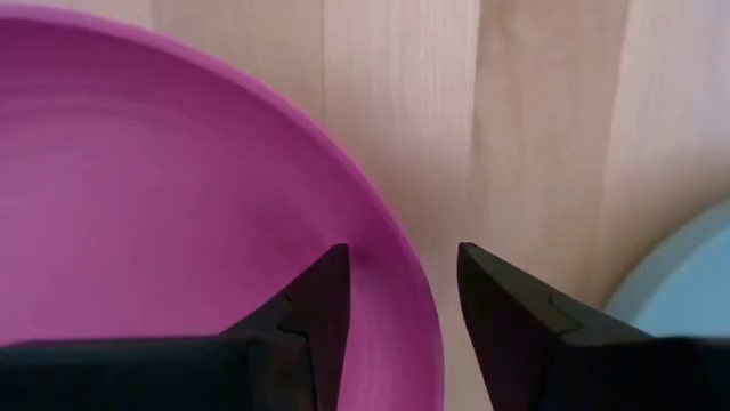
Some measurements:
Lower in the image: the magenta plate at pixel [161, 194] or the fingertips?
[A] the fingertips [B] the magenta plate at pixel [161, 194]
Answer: A
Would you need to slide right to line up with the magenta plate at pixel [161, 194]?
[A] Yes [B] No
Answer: B
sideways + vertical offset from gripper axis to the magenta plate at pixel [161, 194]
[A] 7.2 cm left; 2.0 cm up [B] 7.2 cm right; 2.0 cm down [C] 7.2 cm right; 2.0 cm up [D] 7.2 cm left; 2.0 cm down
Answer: A
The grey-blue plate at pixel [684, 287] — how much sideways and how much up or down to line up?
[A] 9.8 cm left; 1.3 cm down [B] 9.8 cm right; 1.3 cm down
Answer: B
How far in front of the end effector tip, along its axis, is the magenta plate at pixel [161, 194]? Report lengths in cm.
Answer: 0.9 cm.
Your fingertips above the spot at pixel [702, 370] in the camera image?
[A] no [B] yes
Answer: B
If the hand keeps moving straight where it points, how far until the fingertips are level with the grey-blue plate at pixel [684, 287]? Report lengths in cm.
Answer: 1.1 cm.
